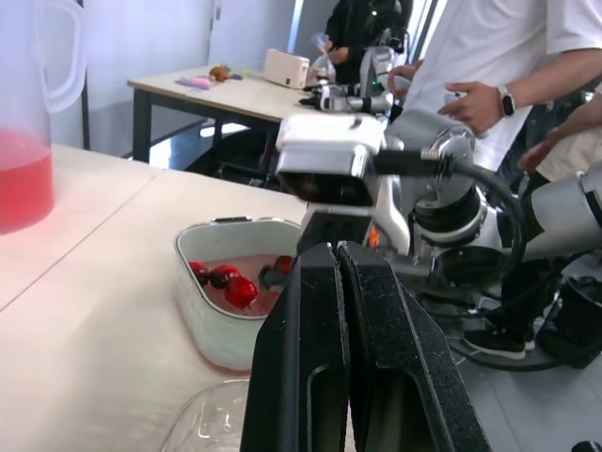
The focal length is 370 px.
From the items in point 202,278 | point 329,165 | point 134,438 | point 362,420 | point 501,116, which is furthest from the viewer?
point 501,116

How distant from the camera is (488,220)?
323 mm

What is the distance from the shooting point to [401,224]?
212 millimetres

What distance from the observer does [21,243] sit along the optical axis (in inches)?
16.96

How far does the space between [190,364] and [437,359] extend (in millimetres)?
311

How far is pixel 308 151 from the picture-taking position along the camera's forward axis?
0.525ft

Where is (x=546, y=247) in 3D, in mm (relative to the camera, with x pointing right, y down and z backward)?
(210, 15, -315)

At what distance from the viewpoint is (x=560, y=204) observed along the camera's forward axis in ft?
0.993

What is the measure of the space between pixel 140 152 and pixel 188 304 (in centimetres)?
109.0

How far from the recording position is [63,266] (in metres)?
0.411

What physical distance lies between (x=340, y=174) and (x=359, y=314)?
100mm

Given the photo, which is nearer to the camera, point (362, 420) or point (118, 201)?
point (362, 420)

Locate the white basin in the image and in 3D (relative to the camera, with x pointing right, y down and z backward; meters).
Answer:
(211,329), at (-0.074, 0.081, -0.301)

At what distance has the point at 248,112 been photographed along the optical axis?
1157 mm

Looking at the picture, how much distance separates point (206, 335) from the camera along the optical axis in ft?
1.010

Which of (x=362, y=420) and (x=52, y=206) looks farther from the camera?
(x=52, y=206)

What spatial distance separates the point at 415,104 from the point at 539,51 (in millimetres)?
303

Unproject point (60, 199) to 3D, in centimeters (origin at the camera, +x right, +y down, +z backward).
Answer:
(-34.8, -4.4, -52.8)
